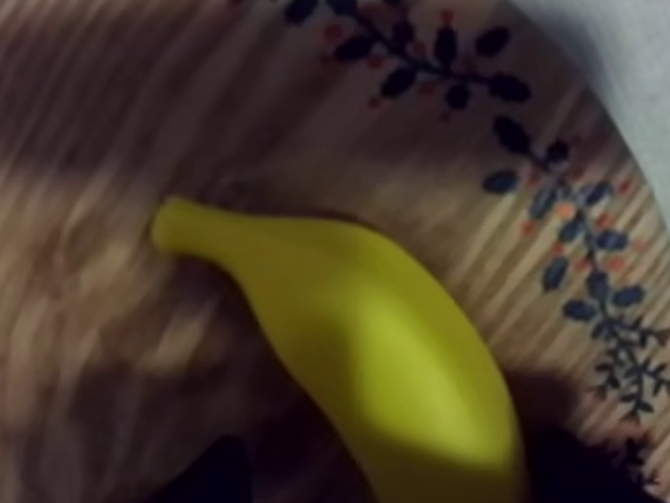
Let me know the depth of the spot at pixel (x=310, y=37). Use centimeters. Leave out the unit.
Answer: 12.2
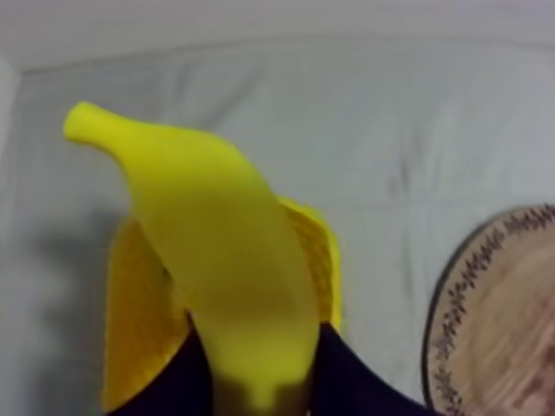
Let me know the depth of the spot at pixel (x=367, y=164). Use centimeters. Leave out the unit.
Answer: 46.7
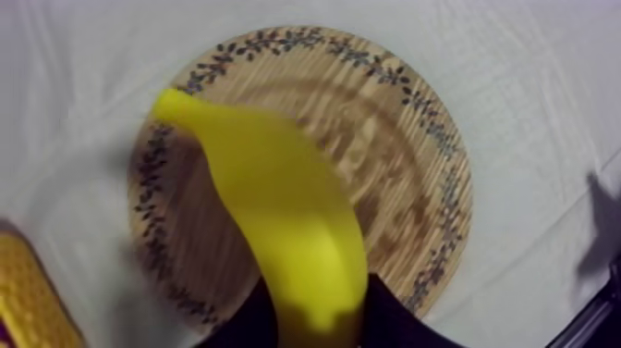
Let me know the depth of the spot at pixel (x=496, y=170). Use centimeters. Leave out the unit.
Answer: 33.4
